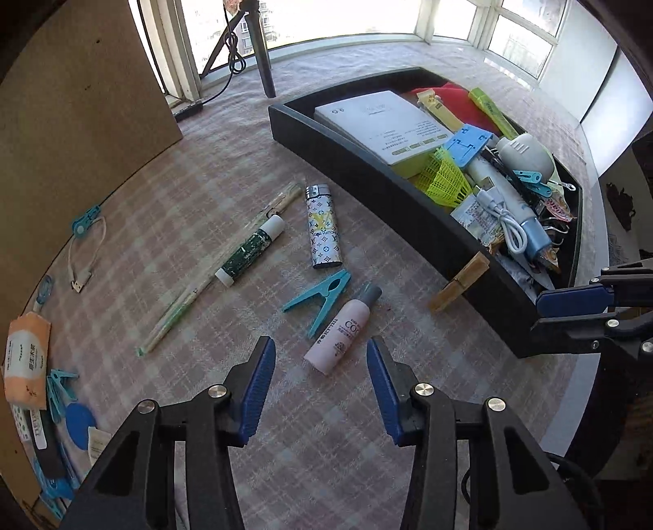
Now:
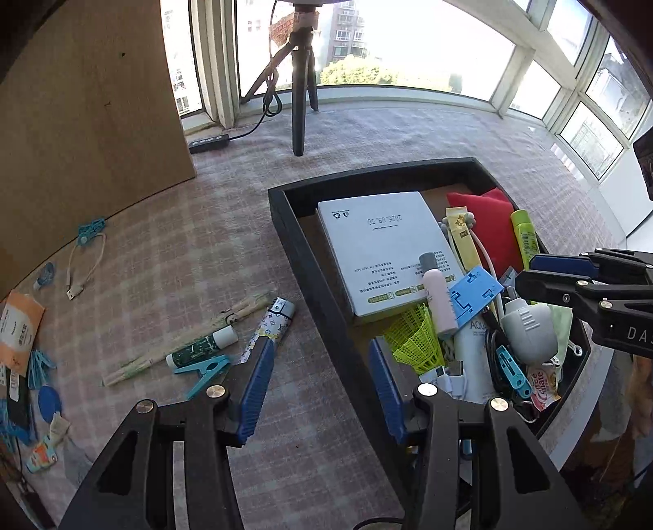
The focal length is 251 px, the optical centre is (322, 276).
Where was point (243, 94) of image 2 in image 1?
[200, 71]
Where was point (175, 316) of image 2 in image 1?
[208, 238]
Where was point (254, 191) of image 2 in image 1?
[246, 127]
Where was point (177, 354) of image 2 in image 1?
[228, 263]
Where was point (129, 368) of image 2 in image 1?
[170, 314]
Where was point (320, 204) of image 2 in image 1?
[317, 108]
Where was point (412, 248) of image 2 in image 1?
[405, 121]
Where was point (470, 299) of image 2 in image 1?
[470, 142]
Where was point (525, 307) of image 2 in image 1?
[511, 140]
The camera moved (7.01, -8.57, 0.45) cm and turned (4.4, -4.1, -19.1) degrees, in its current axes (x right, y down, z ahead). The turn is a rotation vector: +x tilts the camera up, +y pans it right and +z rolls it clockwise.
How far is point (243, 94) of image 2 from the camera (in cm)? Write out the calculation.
Match in image 1: (200, 71)
Lens distortion: too large to triangulate
Depth by eye ≈ 34.7 cm
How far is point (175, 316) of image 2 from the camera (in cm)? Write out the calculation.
Match in image 1: (208, 238)
Lens distortion: too large to triangulate
Depth by eye ≈ 21.1 cm
